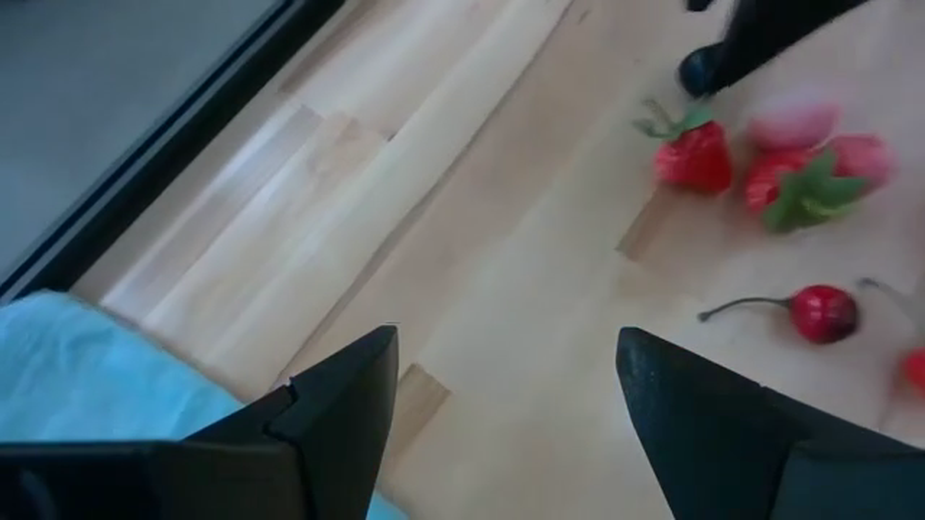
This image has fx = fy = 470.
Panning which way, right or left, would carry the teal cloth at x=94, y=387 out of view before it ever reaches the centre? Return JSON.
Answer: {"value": "right"}
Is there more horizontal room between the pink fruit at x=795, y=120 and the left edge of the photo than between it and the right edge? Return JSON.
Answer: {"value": "yes"}
